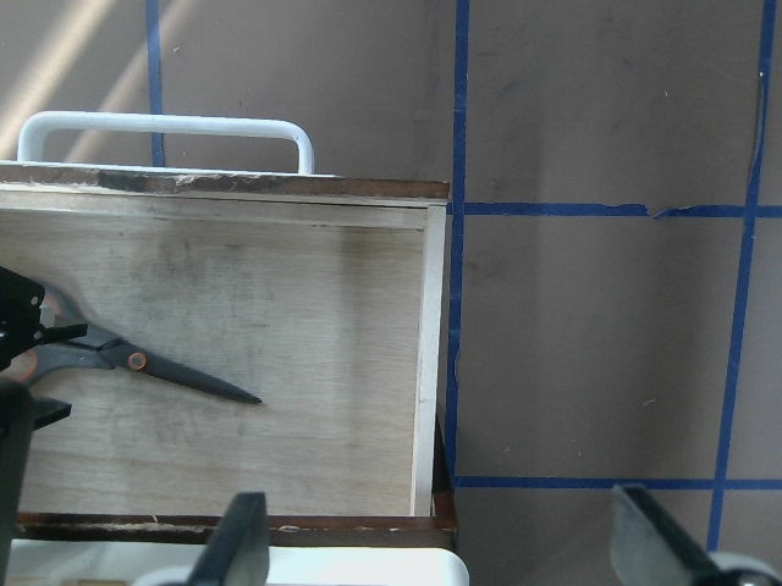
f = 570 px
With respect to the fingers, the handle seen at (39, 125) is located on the left.
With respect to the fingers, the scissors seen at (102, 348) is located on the left.
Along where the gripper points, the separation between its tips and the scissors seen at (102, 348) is 19 centimeters.
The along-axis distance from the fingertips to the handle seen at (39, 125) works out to 17 centimeters.
